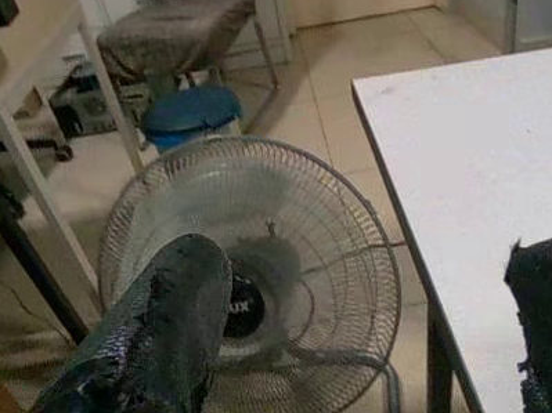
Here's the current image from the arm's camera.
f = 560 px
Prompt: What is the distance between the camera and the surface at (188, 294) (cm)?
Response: 8.2

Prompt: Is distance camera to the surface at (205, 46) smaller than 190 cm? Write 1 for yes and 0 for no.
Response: 1

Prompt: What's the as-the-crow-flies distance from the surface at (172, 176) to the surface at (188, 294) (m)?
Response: 0.701

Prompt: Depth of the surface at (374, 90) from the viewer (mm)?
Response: 444

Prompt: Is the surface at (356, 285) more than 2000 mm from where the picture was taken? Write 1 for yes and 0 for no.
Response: 0

